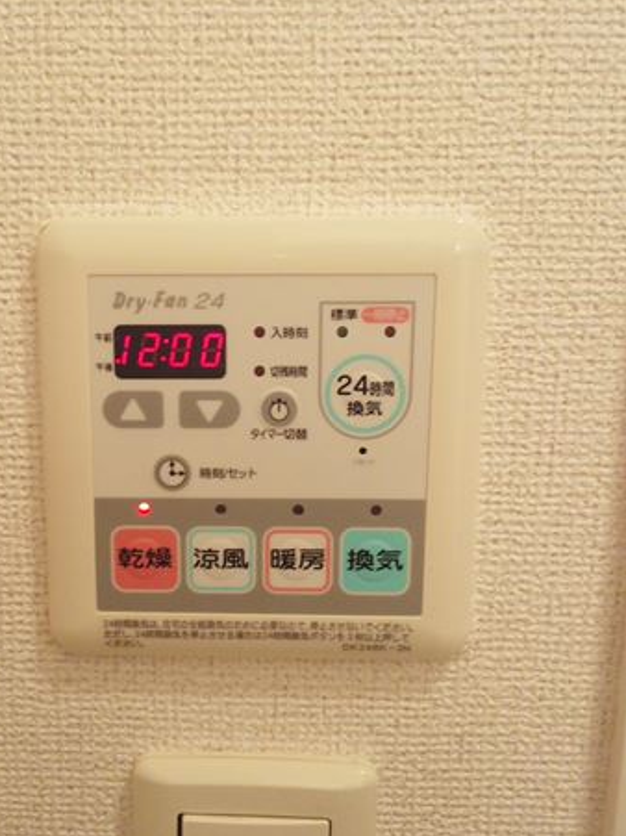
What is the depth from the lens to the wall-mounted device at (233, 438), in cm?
24.2
